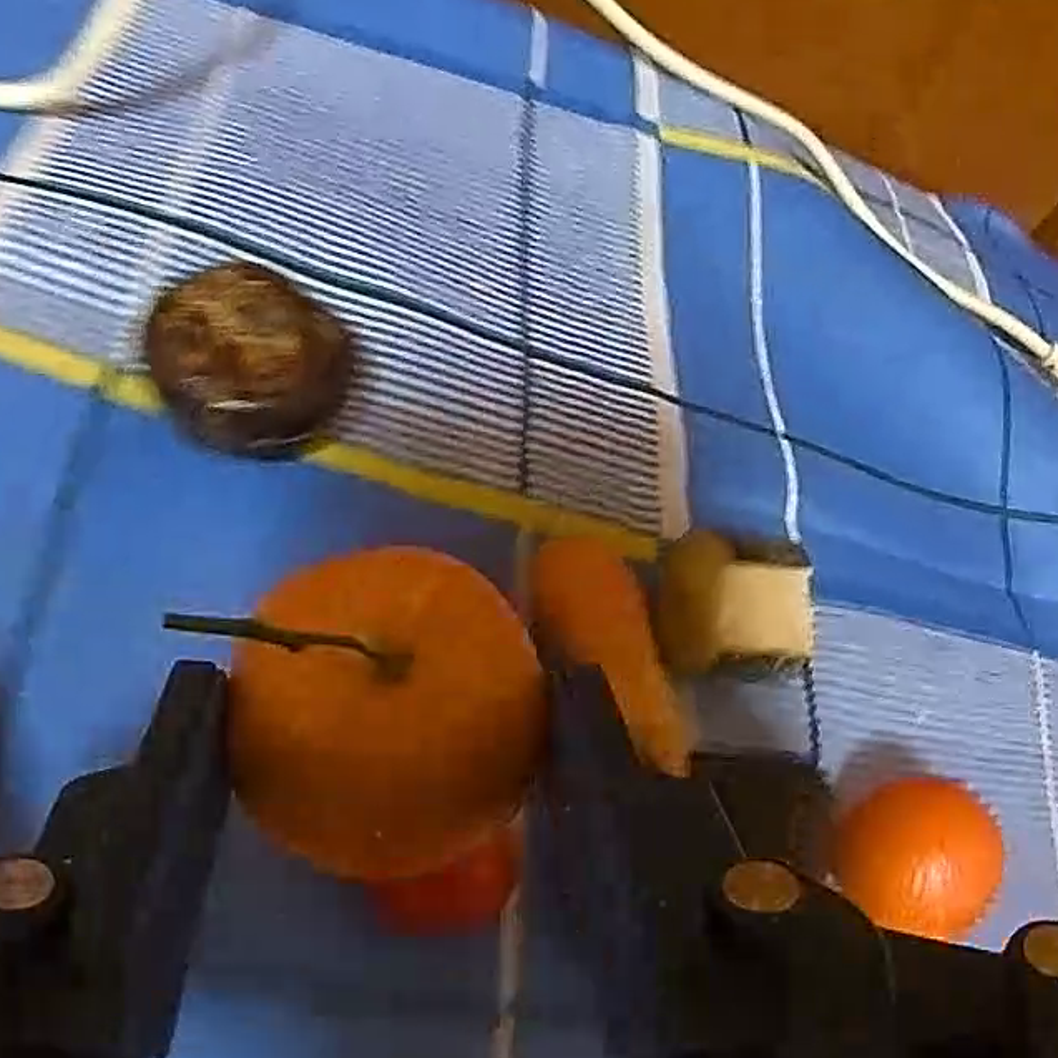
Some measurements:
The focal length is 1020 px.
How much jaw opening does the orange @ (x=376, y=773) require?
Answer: around 3.5 cm
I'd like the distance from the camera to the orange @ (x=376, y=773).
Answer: around 10.5 cm
